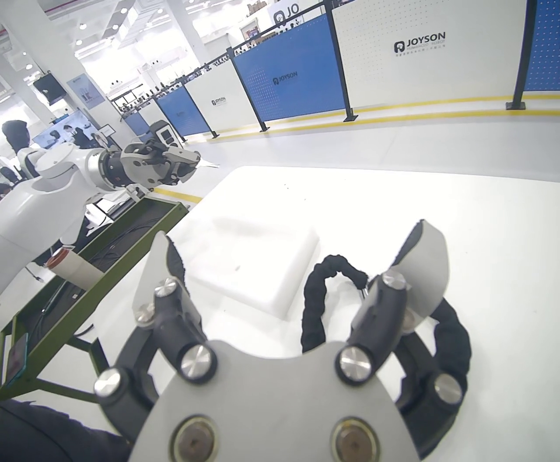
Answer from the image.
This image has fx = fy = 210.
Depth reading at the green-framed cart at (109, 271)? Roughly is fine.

0.60m

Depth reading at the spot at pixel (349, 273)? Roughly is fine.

0.28m

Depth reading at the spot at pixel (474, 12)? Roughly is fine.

1.31m

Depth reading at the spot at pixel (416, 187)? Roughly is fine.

0.38m

